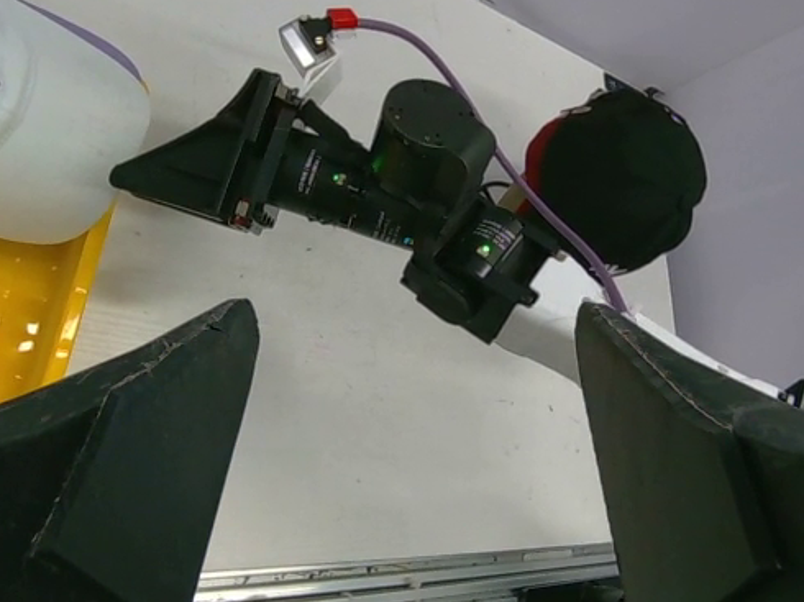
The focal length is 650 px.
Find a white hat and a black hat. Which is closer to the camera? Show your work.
White hat: at (35, 105), depth ≈ 43.3 cm
Black hat: at (616, 164), depth ≈ 60.1 cm
Depths: 43.3 < 60.1
Closer to the camera: white hat
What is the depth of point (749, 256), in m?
0.952
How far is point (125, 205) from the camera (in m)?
0.545
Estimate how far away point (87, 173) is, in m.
0.450
